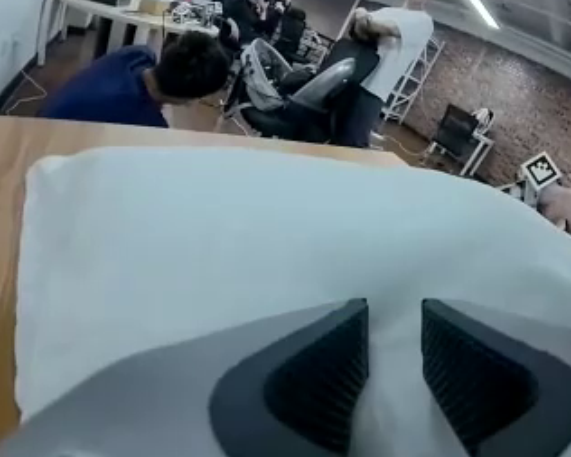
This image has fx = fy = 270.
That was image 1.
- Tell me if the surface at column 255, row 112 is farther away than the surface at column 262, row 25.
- no
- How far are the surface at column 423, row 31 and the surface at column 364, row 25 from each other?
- around 0.38 m
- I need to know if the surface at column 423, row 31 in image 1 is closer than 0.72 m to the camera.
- no
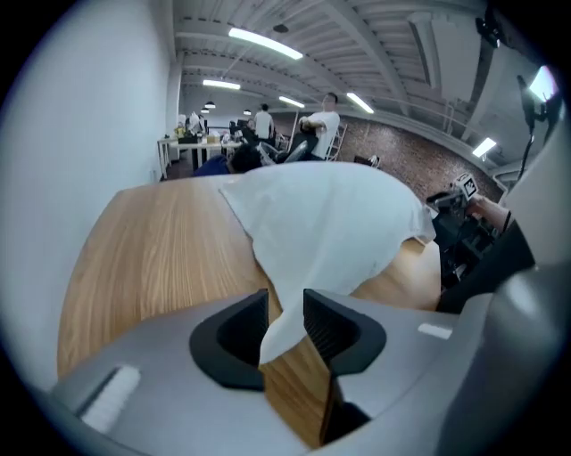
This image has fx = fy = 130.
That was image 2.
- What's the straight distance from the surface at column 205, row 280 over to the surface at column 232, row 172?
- around 1.02 m
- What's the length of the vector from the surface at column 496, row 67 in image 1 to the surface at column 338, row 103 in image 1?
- around 4.33 m
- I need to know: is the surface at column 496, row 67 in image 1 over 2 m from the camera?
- yes
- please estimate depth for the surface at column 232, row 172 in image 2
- around 1.00 m
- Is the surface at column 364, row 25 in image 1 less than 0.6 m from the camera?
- no
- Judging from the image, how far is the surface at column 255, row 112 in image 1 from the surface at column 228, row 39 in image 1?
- around 1.76 m
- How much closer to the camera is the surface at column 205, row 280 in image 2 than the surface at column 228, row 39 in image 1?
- 2.44 m
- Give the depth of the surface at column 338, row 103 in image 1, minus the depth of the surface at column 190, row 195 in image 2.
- 1.25 m
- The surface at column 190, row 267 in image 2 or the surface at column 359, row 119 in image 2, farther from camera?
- the surface at column 359, row 119 in image 2
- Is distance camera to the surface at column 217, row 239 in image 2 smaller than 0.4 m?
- yes
